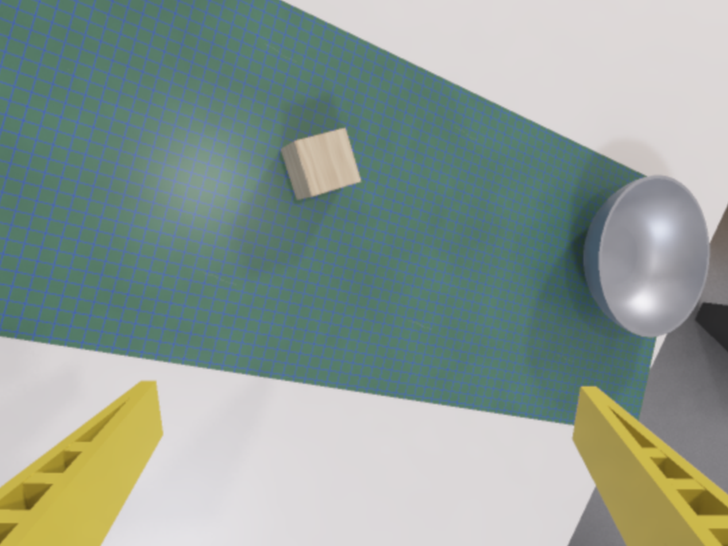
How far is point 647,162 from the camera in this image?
49.9cm

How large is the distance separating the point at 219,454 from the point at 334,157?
21.4 centimetres

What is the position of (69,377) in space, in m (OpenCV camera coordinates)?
(-0.177, 0.063, 0.317)

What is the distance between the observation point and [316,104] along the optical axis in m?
0.36

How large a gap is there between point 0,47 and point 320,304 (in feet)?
0.79

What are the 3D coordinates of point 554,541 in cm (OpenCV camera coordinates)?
(18.0, 25.2, 48.3)

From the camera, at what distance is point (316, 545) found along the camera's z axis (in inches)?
15.29

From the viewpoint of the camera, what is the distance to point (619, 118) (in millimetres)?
480

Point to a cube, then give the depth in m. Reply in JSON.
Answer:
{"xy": [320, 164], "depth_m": 0.331}

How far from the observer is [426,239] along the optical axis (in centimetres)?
40.6

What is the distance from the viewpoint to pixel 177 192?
13.11 inches

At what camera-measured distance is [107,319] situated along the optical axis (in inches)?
12.71

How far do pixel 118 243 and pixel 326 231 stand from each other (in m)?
0.14

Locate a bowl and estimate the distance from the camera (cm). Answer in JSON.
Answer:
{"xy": [647, 256], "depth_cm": 49.8}

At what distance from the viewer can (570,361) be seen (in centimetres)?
47.6

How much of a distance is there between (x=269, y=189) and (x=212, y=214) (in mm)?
41
